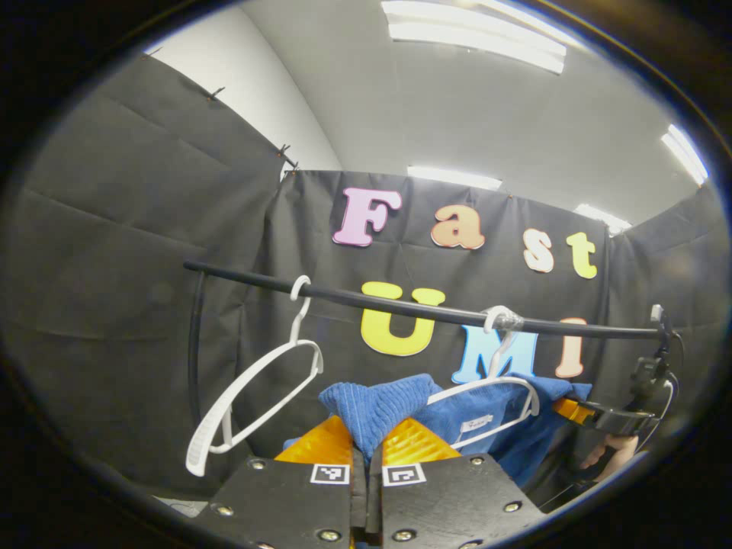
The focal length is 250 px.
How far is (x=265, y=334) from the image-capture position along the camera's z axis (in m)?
0.947

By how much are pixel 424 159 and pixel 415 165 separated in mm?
193

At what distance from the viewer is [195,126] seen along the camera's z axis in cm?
61.4

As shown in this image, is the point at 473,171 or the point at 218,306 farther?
the point at 473,171

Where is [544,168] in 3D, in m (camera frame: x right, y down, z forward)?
(2.085, -1.412, 2.011)

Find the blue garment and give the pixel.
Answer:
[381,404]

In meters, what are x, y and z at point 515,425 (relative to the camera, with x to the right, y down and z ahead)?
(0.227, 0.259, 0.247)

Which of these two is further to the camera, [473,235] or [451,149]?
[451,149]

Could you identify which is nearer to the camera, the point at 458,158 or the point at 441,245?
the point at 441,245

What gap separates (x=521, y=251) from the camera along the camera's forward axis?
39.23 inches

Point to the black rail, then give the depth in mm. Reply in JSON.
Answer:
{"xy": [412, 309], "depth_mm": 273}

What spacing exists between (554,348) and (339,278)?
1059 millimetres

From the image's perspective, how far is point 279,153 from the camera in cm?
119.8

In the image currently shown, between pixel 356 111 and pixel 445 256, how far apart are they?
1.962m

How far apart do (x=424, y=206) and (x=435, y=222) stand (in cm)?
10.9

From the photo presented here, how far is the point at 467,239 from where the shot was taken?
3.437 feet

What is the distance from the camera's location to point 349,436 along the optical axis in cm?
9.1

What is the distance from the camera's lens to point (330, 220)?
3.779 ft

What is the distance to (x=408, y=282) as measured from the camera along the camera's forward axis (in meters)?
1.042
